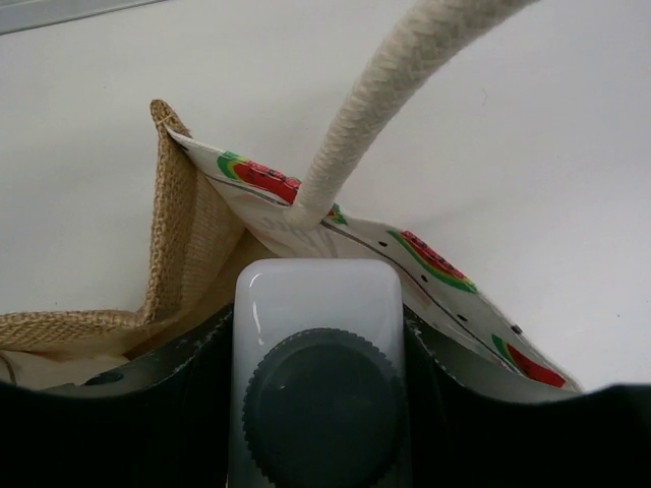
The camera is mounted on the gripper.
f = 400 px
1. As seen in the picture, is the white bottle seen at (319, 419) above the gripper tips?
no
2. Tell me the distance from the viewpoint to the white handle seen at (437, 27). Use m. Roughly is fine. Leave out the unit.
0.06
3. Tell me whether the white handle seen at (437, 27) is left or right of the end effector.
right
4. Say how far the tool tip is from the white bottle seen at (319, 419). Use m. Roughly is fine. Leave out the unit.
0.07
